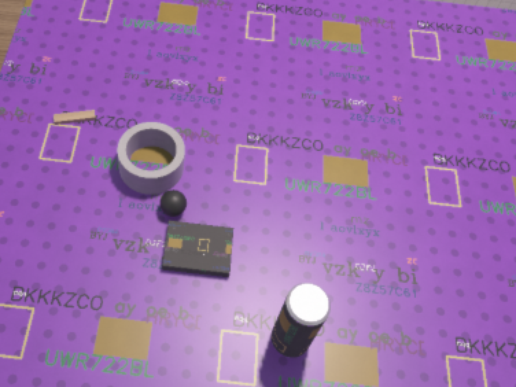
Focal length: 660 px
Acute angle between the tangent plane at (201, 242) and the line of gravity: 90°
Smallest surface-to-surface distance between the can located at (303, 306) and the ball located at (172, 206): 20.4cm
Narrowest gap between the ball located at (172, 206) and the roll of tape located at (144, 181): 1.3cm
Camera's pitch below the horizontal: 59°
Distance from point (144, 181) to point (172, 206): 5.7cm
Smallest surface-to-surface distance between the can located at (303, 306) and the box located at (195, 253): 9.1cm
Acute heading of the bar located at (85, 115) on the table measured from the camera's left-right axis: 13°
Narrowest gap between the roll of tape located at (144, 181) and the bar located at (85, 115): 7.7cm
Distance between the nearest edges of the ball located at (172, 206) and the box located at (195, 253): 0.7cm
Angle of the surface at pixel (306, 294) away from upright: 90°
